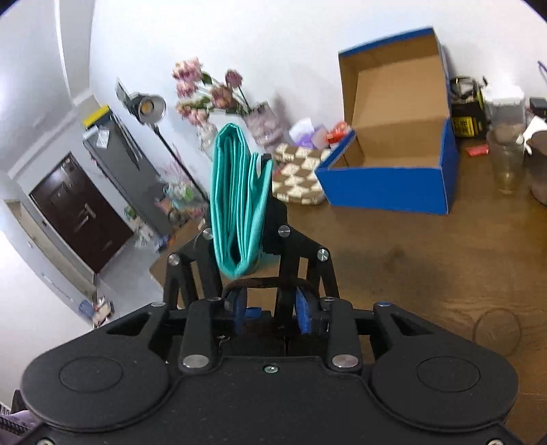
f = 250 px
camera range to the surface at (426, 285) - 309 mm.
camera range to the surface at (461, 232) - 330 mm.
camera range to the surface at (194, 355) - 57 mm.
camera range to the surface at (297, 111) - 903 mm.
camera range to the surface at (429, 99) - 432 mm.
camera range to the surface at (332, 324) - 76 mm.
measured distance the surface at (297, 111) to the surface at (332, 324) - 950 mm.
